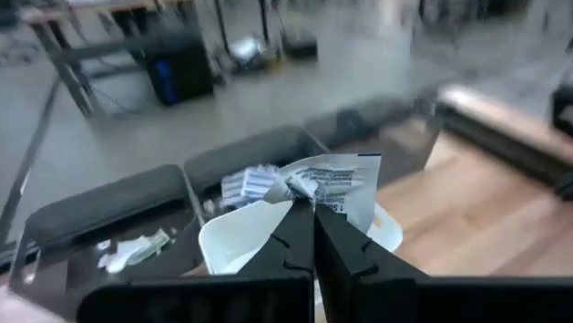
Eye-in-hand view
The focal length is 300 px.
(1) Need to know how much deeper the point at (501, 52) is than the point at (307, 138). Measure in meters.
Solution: 2.28 meters
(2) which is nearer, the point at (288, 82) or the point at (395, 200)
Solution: the point at (395, 200)
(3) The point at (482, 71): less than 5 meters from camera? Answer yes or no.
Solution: yes
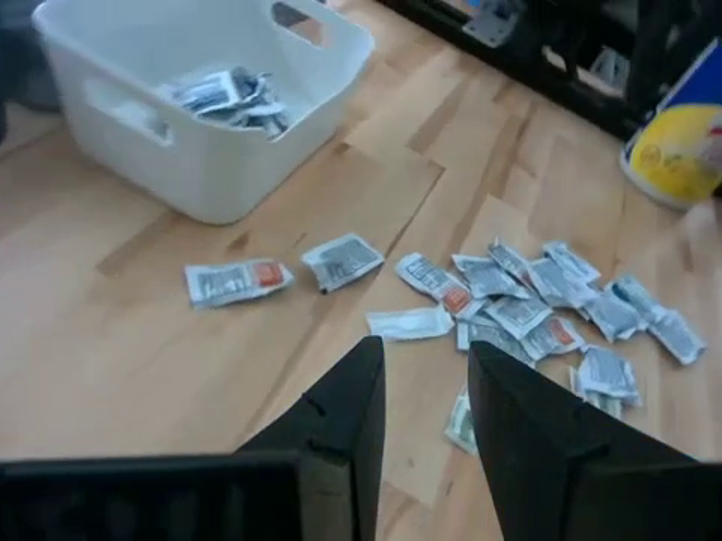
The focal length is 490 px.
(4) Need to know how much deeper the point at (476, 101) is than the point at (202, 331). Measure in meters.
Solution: 0.28 meters
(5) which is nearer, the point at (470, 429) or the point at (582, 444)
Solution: the point at (582, 444)
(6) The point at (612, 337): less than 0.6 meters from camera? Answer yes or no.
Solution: yes
